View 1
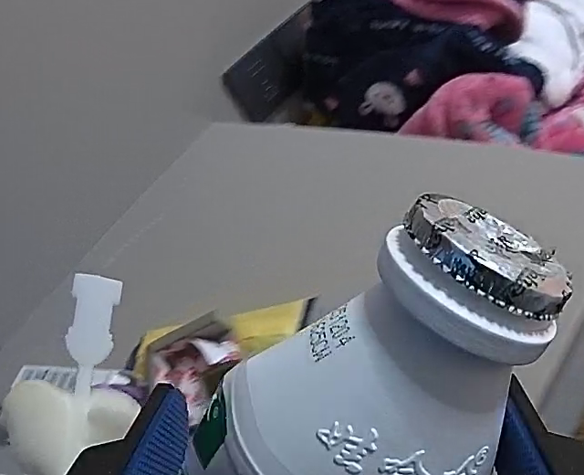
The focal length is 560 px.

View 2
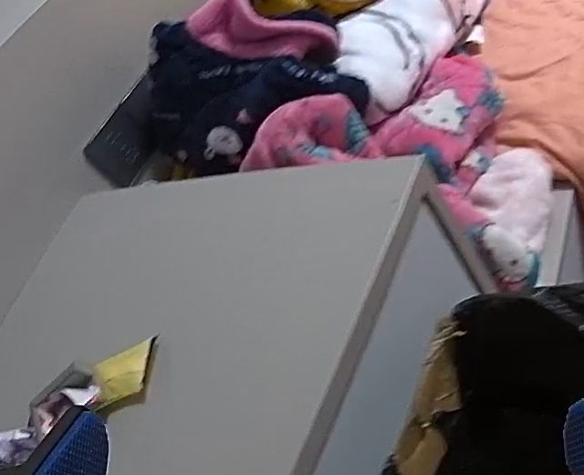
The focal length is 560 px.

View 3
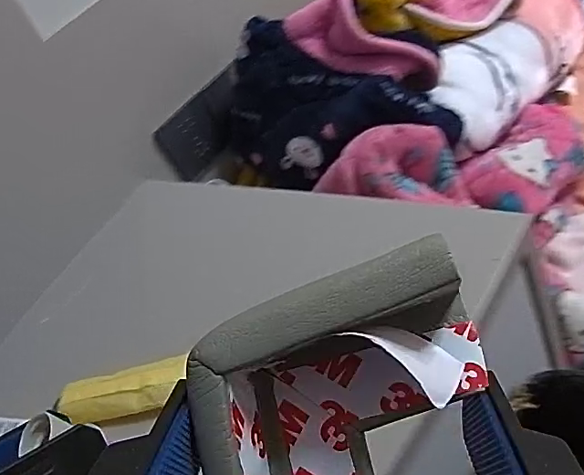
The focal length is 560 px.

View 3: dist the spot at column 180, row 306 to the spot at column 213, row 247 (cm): 6.5
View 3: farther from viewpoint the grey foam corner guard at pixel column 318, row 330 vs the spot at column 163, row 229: spot at column 163, row 229
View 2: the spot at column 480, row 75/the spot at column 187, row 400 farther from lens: spot at column 480, row 75
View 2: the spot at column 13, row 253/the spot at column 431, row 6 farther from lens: spot at column 431, row 6
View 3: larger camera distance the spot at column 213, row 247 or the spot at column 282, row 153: spot at column 282, row 153
